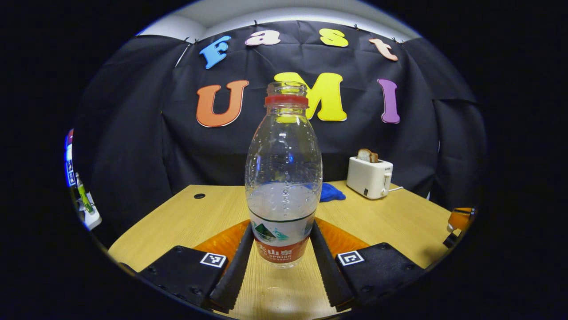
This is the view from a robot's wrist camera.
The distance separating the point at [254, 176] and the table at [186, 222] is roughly 40 centimetres.
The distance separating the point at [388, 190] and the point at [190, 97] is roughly 111 centimetres.
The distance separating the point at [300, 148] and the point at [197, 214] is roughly 46 centimetres.
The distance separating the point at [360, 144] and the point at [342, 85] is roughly 36 centimetres.
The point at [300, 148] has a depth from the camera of 9 centimetres.
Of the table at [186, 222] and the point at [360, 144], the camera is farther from the point at [360, 144].
